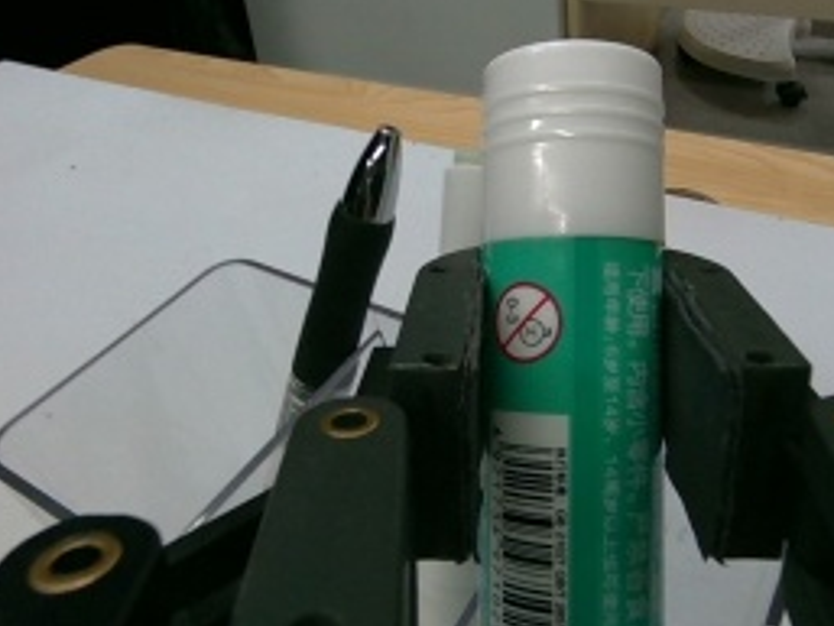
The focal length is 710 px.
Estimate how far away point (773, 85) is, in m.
1.681
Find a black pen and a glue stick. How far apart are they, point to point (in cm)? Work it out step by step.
Black pen: pixel (365, 212), depth ≈ 12.5 cm
Glue stick: pixel (572, 92), depth ≈ 7.8 cm
Offset in the image plane ≈ 3.4 cm
Depth offset = 12.5 − 7.8 = 4.7 cm
Total distance = √(offset in the image plane² + depth offset²) = √(3.4² + 4.7²) = 5.8 cm
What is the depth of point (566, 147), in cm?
7.7
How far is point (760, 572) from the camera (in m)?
0.189
